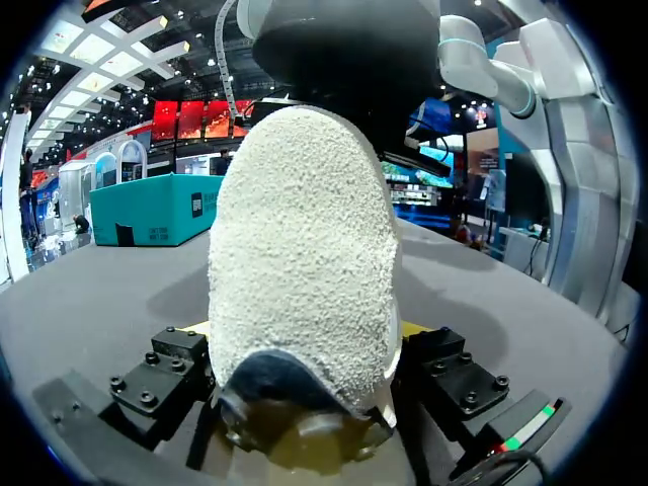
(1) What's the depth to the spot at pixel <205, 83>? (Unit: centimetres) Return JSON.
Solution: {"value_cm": 369.2}
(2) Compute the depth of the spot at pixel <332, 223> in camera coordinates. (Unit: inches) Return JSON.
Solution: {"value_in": 2.1}
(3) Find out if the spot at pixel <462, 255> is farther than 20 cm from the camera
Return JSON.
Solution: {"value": true}
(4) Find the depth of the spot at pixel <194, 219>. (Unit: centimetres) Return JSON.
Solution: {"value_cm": 42.6}
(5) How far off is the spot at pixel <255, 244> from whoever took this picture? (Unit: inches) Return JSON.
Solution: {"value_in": 2.0}
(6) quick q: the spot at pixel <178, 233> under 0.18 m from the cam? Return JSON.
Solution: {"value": false}
